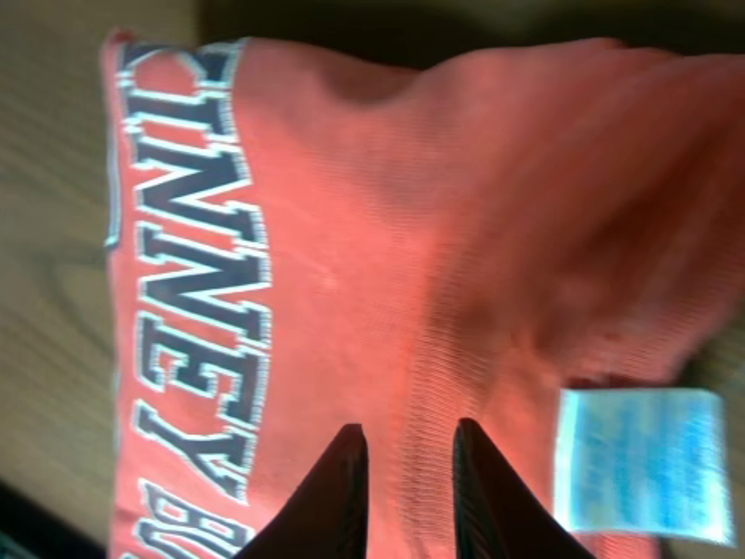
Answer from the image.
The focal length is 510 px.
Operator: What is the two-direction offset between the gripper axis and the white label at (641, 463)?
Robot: 5.3 centimetres right, 1.3 centimetres down
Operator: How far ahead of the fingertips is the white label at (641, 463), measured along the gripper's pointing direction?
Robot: 1.3 centimetres
